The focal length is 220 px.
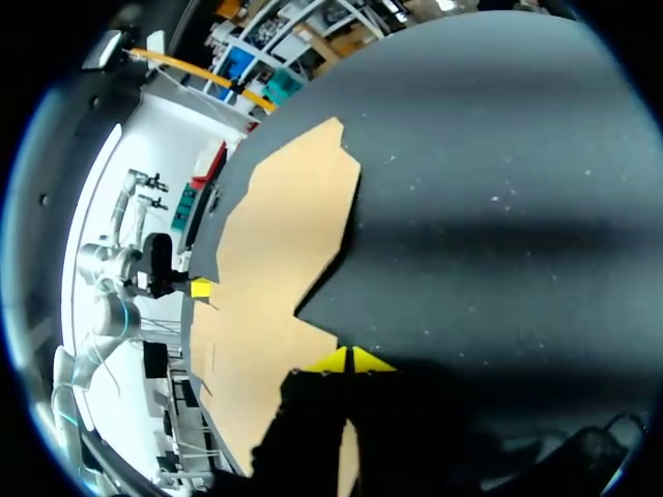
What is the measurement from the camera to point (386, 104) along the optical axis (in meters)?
0.140

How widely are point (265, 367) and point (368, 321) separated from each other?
0.105 metres

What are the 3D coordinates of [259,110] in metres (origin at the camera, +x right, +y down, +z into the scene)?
(-1.327, -2.371, 2.474)

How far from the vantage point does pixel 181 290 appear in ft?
0.936

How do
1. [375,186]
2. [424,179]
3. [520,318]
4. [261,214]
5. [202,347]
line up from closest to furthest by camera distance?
[520,318] → [424,179] → [375,186] → [261,214] → [202,347]

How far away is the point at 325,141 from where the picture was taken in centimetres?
17.6

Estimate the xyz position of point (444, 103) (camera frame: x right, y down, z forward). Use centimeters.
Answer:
(6.5, -10.8, 10.3)

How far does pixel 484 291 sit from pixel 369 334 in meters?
0.058

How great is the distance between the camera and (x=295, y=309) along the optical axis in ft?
0.477

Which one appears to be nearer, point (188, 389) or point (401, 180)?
point (401, 180)

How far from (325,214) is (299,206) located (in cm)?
3.9

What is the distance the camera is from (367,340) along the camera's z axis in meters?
0.103

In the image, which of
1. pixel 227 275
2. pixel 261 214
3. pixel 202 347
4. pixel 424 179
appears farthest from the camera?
pixel 202 347

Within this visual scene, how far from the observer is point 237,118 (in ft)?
8.145

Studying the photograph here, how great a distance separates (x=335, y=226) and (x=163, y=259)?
0.346 metres

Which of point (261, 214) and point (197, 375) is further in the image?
point (197, 375)

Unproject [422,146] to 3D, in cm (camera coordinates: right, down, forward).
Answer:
(4.5, -7.1, 10.9)

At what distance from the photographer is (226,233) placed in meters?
0.297

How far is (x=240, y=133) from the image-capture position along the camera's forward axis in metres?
2.607

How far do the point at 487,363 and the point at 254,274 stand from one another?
0.652 ft

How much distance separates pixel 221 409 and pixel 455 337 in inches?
11.74

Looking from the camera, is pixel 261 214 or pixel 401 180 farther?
pixel 261 214

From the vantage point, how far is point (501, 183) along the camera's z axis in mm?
75
